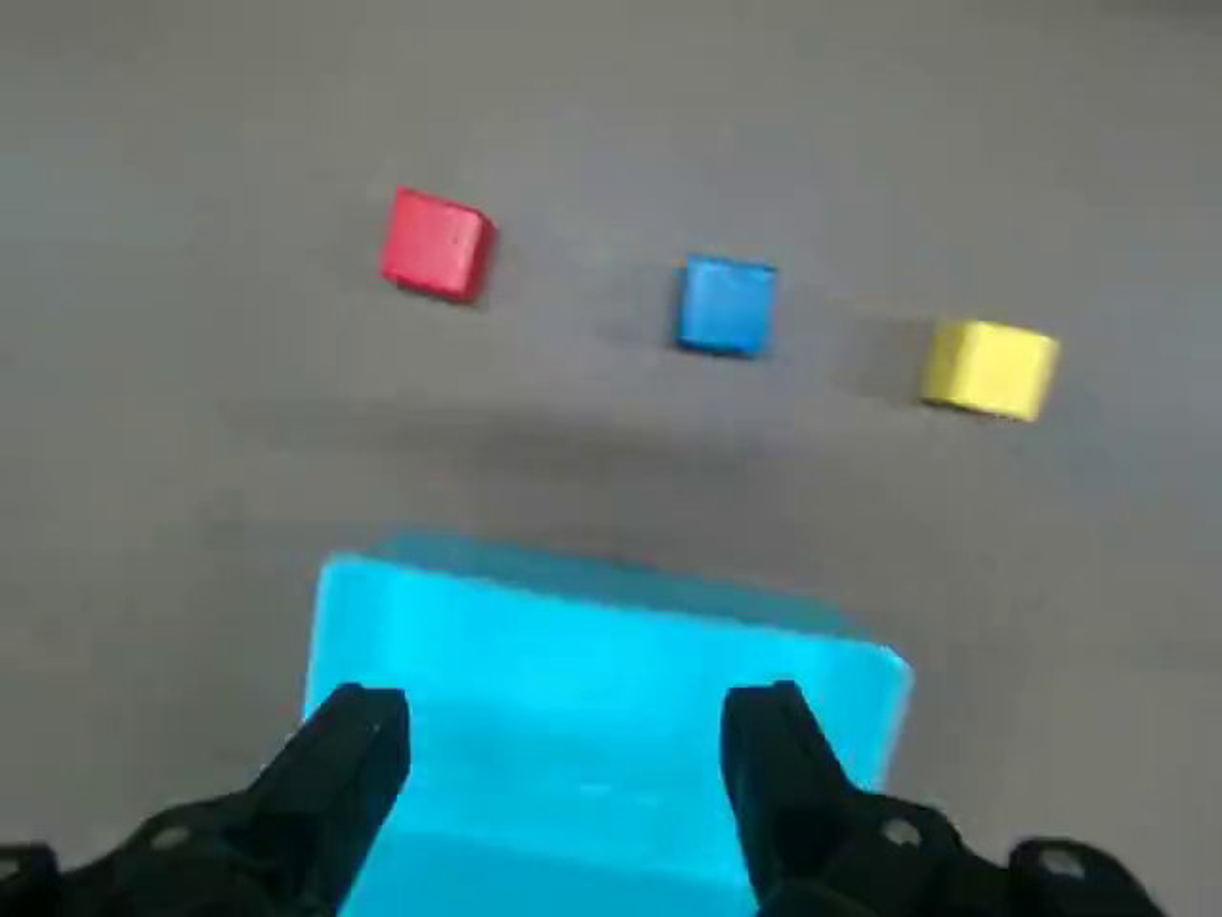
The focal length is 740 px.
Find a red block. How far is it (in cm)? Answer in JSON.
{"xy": [438, 243], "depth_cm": 41.0}
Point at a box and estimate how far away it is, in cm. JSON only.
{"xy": [613, 669], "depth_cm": 50.4}
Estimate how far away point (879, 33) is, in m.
0.441
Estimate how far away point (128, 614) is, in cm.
49.3
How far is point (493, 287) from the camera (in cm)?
46.2
